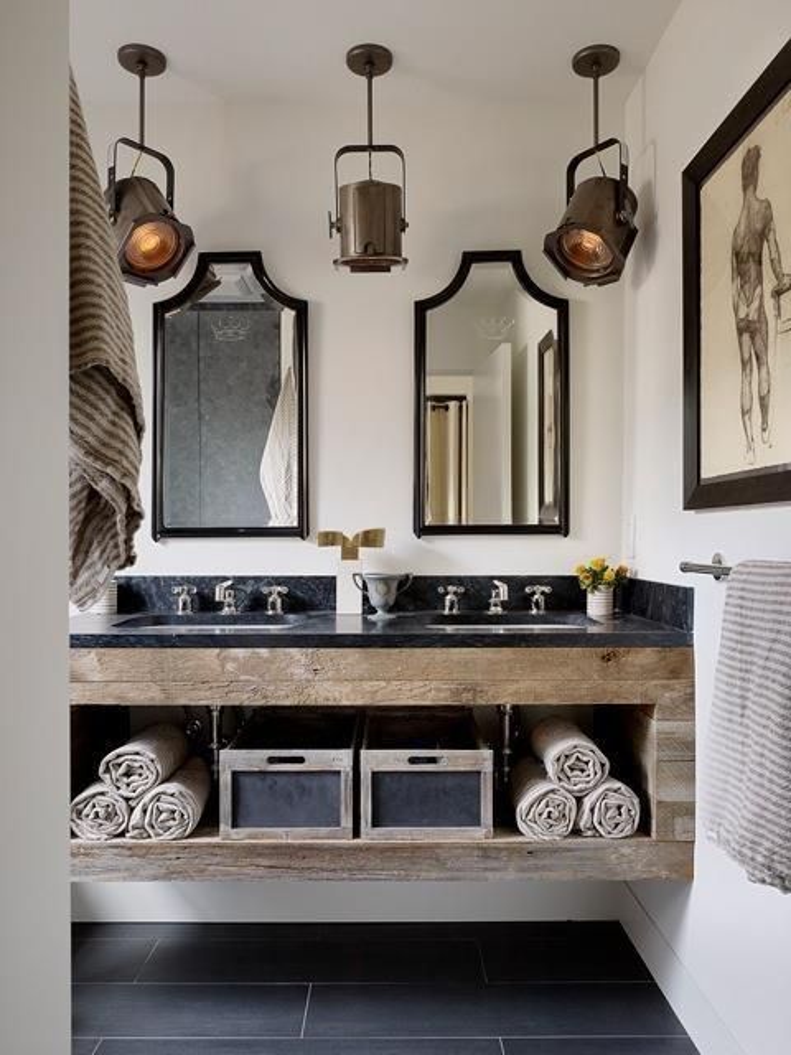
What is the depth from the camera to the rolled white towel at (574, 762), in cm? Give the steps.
Edge pixels: (539, 722), (595, 787)
True span across the line of sight ≈ 21.1 cm
Apparent span = √((595 - 539)² + (787 - 722)²) = 86 px
Focal length ≈ 880 px
Distance = focal length · true span / apparent span = 880 · 21.1 / 86 = 215.9 cm
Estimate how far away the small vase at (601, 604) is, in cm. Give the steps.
Edge pixels: (601, 587), (601, 622)
True span across the line of sight ≈ 10.2 cm
Apparent span = 622 - 587 = 35 px
Distance = focal length · true span / apparent span = 880 · 10.2 / 35 = 256.5 cm
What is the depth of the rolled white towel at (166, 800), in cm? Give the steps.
Edge pixels: (126, 837), (210, 774)
True span across the line of sight ≈ 25.4 cm
Apparent span = √((210 - 126)² + (837 - 774)²) = 105 px
Distance = focal length · true span / apparent span = 880 · 25.4 / 105 = 212.9 cm
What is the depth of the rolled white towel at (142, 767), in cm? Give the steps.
Edge pixels: (106, 786), (185, 734)
True span across the line of sight ≈ 23.1 cm
Apparent span = √((185 - 106)² + (786 - 734)²) = 95 px
Distance = focal length · true span / apparent span = 880 · 23.1 / 95 = 214.0 cm
